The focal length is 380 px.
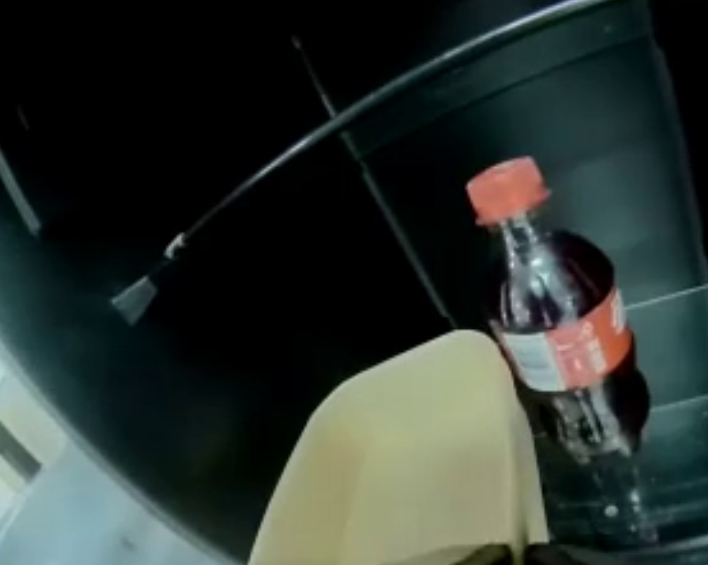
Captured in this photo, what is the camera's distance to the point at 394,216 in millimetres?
391

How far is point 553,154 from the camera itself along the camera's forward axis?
1.008 ft

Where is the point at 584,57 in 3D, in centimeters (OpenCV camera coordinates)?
(16.9, -19.8, 27.0)

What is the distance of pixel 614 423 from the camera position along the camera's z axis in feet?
0.50

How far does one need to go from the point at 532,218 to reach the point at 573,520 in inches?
6.43

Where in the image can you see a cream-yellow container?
[394, 476]

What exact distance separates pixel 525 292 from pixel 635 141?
236mm

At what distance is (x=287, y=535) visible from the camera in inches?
6.36

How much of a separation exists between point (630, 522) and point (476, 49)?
0.732ft

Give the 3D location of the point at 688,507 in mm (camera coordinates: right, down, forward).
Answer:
(157, 109, 119)

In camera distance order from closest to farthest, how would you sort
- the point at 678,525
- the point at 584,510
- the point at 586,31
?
1. the point at 678,525
2. the point at 584,510
3. the point at 586,31

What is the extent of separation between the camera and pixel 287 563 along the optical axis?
0.505 ft

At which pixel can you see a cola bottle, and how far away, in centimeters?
(555, 325), 14.0 centimeters

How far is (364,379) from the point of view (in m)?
0.21

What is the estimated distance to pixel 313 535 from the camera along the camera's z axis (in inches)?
6.47

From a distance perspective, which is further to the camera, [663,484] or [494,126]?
[494,126]

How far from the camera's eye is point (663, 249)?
27.3cm

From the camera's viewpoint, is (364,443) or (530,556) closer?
(530,556)

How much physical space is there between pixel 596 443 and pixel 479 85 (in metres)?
0.30
